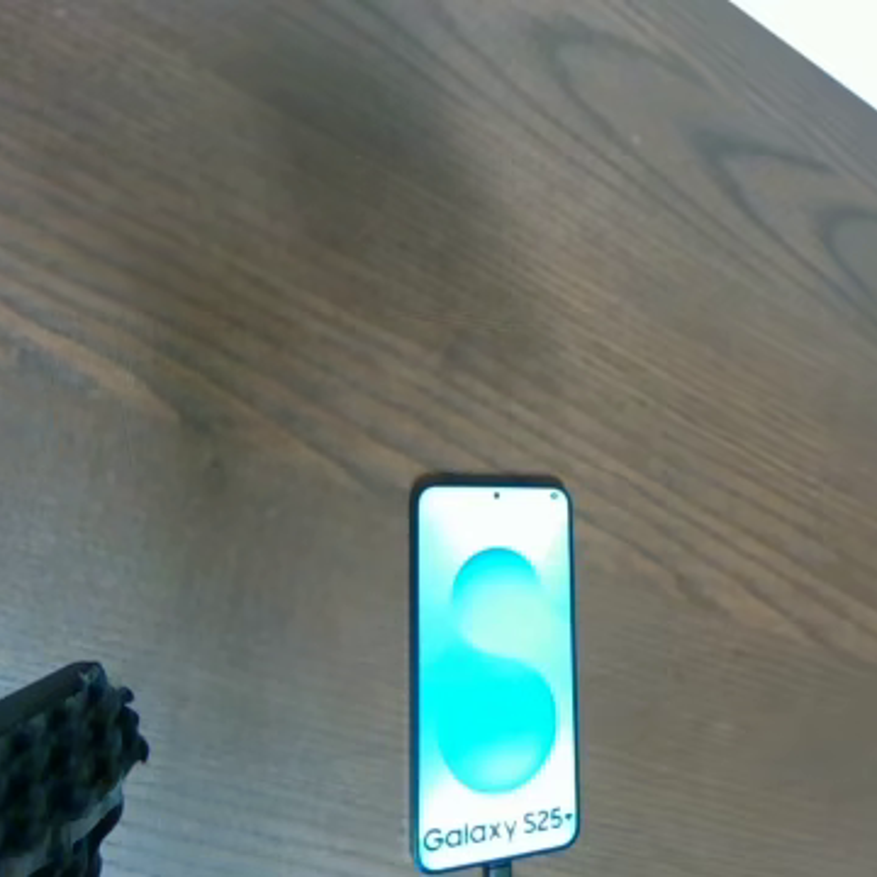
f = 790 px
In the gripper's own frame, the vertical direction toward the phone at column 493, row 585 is down.
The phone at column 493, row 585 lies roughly 248 millimeters from the fingertips.
